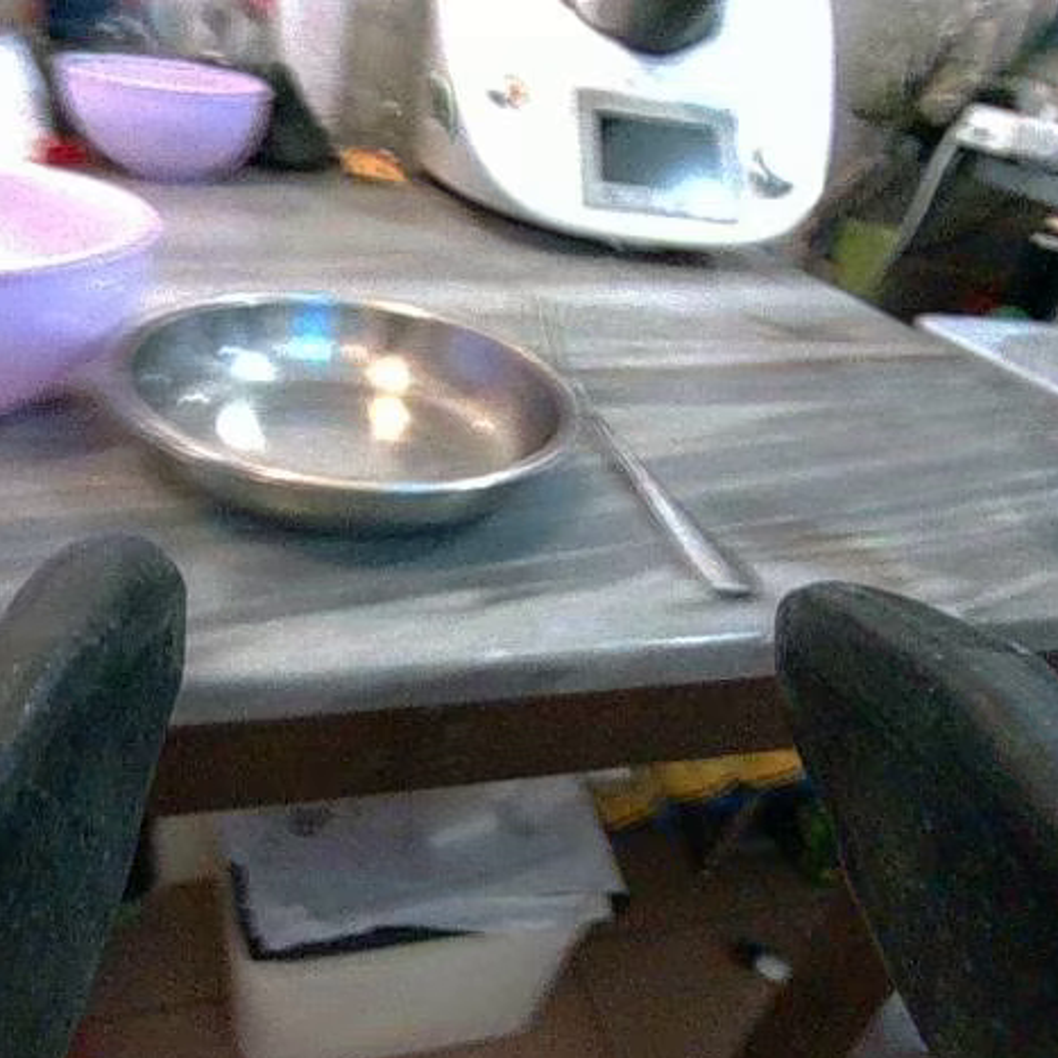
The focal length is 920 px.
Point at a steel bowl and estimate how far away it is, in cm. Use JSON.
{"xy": [313, 408], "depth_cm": 34.2}
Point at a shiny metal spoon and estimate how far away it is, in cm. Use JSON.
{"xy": [717, 567], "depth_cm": 30.5}
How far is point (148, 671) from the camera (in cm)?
8.8
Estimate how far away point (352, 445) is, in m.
0.33
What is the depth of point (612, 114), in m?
0.63
